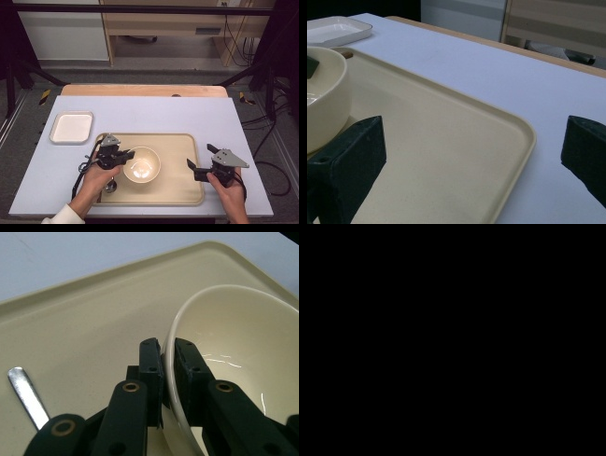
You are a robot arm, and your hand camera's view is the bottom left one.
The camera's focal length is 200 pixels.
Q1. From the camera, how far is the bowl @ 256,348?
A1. 17.2 centimeters.

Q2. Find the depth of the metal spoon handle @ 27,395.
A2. 12.4 centimeters.

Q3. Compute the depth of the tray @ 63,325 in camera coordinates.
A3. 15.9 centimeters.

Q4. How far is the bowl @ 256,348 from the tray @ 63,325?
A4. 16.0 centimeters.

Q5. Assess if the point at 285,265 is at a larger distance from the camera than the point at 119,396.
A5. Yes.

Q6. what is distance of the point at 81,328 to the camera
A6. 16.2 centimeters.

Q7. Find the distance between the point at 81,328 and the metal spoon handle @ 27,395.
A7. 6.3 centimeters.

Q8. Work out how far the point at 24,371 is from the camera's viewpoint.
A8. 13.2 centimeters.

